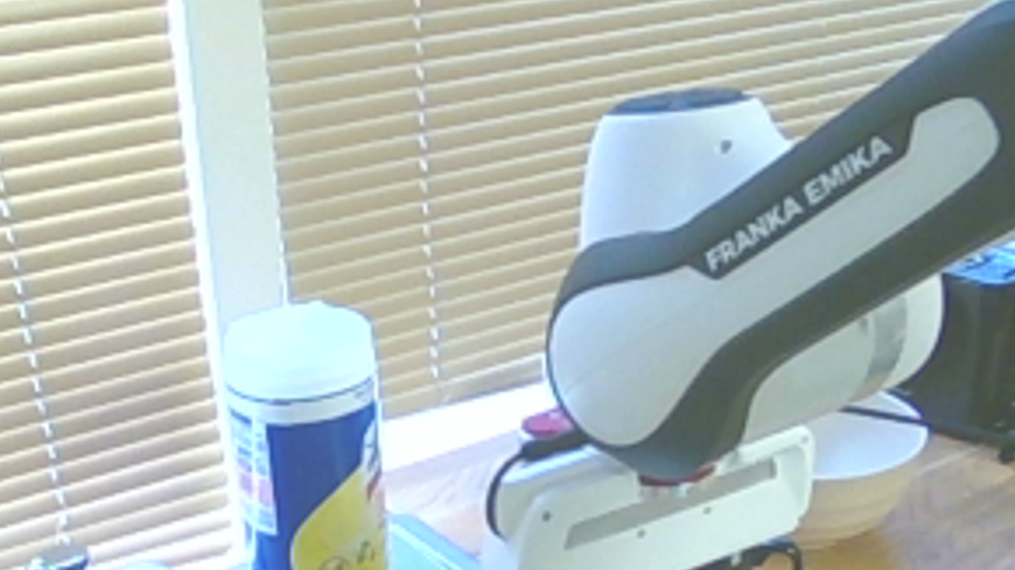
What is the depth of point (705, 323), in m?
0.512
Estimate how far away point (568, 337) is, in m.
0.558
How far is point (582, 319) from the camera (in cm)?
55.2
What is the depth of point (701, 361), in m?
0.517
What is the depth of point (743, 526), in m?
0.755
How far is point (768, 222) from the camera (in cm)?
48.3
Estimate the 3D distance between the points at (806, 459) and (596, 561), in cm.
13.8
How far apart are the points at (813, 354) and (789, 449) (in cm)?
20.2
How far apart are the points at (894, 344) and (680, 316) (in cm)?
12.1
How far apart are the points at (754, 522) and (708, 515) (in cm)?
3.6
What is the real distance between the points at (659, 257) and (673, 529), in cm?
24.3
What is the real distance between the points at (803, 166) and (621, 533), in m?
0.283
